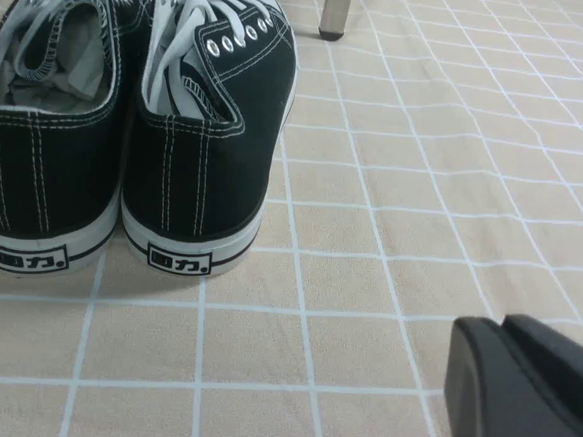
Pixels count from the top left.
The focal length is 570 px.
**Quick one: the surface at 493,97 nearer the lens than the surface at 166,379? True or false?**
False.

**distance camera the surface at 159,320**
0.252 m.

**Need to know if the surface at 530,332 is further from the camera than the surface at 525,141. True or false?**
False.

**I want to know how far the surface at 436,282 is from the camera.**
0.300 m.

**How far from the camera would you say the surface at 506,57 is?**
0.516 m.

